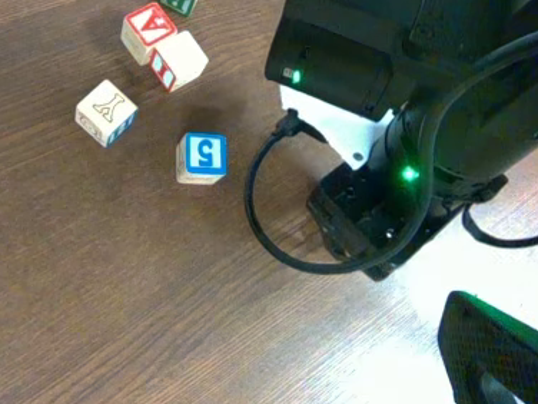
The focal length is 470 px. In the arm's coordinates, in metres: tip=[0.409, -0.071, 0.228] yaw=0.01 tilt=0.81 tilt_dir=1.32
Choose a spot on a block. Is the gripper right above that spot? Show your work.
Block: at (105, 111)
Where the gripper would land: (121, 311)
Error right in the picture ≈ -0.023 m
Error up in the picture ≈ 0.130 m
Picture right, in the arm's axes = (cos(yaw), sin(yaw)) = (cos(0.01), sin(0.01)) = (1.000, 0.010)
Picture up, in the arm's axes = (-sin(yaw), cos(yaw)) = (-0.010, 1.000)
Move = error right × picture right + error up × picture up = -0.023 × (1.000, 0.010) + 0.130 × (-0.010, 1.000) = (-0.024, 0.130) m
New position = tip + move = (0.409, -0.071) + (-0.024, 0.130) = (0.385, 0.059) m
Distance to move = √((-0.024)² + 0.130²) = 0.132 m
Lined up (within 0.02 m)? 0.132 ≥ 0.02, so no
